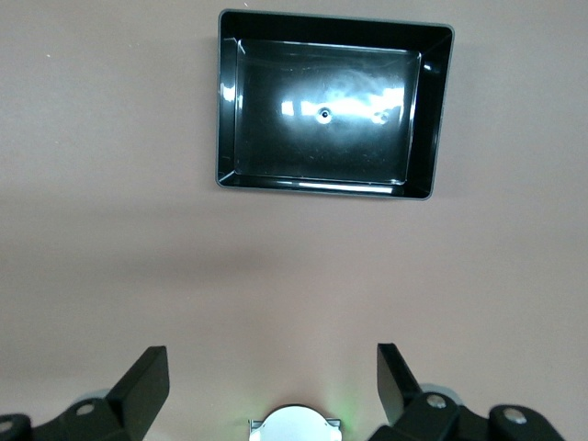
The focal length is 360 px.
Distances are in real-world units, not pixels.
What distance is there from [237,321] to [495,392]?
544 mm

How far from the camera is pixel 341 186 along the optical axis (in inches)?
24.43

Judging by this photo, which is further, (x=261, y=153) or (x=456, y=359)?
(x=456, y=359)

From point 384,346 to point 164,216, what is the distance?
57.3cm

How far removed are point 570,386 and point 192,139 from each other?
879 millimetres

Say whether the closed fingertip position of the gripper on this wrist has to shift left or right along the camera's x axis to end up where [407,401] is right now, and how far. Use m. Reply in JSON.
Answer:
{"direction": "right", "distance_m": 0.046}

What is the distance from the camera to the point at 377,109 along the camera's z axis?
1.980 ft

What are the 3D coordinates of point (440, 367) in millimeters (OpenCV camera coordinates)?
(288, 290, 706)

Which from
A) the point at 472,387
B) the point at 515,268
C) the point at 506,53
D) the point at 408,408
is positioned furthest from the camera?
the point at 472,387

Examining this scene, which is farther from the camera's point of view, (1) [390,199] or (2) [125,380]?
(1) [390,199]

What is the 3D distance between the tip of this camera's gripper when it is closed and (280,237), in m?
0.49

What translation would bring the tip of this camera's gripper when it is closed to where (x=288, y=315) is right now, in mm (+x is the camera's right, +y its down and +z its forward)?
(-3, 120, 520)

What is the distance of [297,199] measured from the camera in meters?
0.64

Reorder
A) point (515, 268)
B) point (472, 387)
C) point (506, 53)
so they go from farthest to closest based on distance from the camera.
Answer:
1. point (472, 387)
2. point (515, 268)
3. point (506, 53)

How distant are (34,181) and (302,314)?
21.40 inches

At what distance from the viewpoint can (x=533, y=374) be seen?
70.8 centimetres

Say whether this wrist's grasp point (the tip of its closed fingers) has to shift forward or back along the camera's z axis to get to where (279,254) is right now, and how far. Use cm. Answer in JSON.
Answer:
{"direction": "forward", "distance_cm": 49.4}

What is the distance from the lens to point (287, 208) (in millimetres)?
640

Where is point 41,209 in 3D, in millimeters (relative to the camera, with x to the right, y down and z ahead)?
(-462, -23, 639)

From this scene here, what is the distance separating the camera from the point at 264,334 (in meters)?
0.69

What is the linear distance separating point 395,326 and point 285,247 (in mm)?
265

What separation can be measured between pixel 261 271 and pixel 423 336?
0.34 meters

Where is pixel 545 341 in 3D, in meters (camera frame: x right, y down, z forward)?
(0.489, 0.235, 0.692)

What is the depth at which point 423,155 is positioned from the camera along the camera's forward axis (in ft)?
1.89

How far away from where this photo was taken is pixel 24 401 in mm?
727

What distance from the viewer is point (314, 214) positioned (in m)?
0.64

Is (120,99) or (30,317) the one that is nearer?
(120,99)
